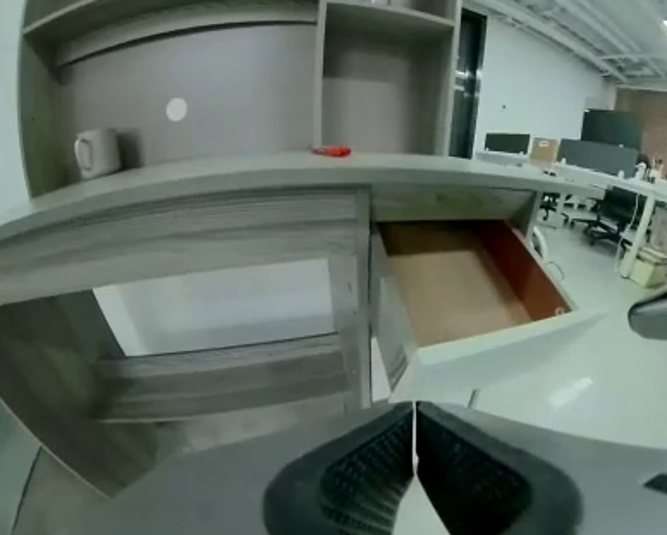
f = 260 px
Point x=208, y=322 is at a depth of 61.3 cm.
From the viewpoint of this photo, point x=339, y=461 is 6.2 cm away.
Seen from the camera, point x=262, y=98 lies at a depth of 51.2 cm.
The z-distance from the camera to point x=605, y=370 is 60.0 cm.
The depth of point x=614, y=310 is 94.1 cm.
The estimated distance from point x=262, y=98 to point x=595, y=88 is 542.9 cm.
